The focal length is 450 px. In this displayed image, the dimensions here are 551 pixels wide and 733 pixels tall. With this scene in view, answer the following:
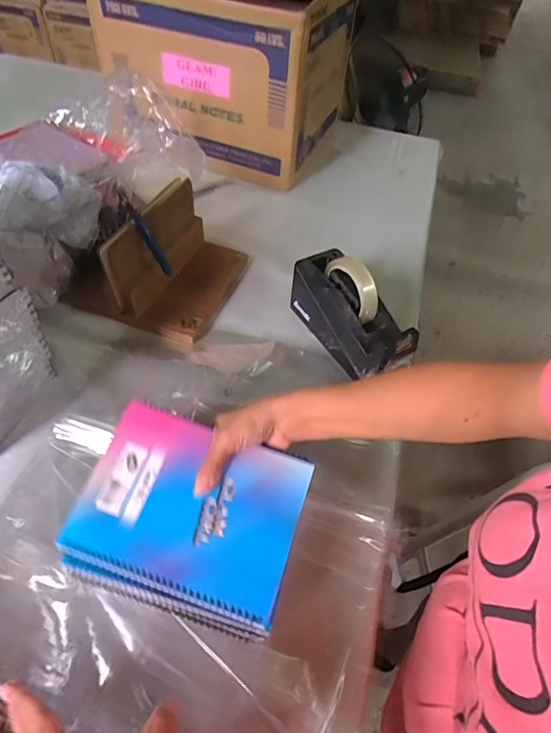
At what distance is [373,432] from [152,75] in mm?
786

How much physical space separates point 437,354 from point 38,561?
1.586 meters

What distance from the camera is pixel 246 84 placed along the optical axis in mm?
773

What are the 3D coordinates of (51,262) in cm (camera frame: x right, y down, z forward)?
(-31.3, -14.5, 62.6)

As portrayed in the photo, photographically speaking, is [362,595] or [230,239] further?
[230,239]

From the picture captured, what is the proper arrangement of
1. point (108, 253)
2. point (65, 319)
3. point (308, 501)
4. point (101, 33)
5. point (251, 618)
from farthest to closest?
point (101, 33) > point (65, 319) > point (108, 253) > point (308, 501) > point (251, 618)

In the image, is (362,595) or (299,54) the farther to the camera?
(299,54)

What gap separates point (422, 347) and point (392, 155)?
89.9cm

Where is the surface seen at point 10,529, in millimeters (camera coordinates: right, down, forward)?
(-271, 168, 458)

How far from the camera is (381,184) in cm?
96.4

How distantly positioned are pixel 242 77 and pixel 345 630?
0.829m

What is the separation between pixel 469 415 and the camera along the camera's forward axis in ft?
1.251

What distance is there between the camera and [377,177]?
38.34 inches

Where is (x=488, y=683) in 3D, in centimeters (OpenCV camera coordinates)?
(11.7, 17.4, 24.6)

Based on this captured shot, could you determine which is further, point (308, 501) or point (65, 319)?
point (65, 319)

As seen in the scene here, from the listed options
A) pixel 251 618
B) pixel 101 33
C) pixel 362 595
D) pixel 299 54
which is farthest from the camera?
pixel 101 33

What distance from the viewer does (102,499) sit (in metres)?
0.411

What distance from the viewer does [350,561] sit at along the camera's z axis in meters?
0.462

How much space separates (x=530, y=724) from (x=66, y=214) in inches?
27.30

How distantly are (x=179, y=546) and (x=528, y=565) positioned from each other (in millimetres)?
276

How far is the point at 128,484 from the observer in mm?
425

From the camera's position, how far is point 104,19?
0.779 m

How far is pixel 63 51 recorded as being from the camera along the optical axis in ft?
5.763
